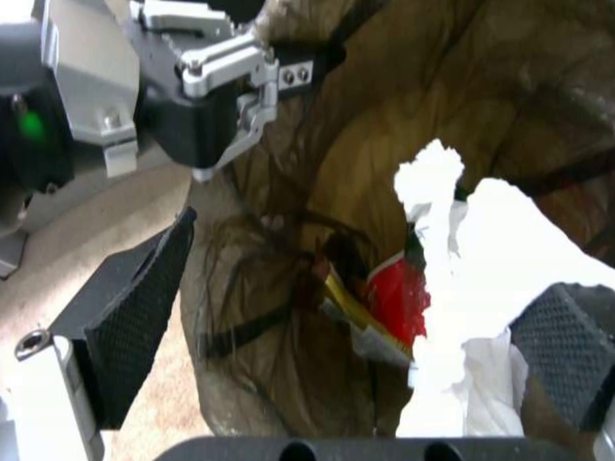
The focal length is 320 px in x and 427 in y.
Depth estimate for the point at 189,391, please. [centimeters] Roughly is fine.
72 centimeters
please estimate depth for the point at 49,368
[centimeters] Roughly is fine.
6 centimeters
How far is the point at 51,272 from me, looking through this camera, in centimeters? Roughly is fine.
108 centimeters
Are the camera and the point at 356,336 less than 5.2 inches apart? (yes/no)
no
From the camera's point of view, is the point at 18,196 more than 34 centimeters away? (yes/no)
no
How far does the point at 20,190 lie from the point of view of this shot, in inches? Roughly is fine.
6 inches
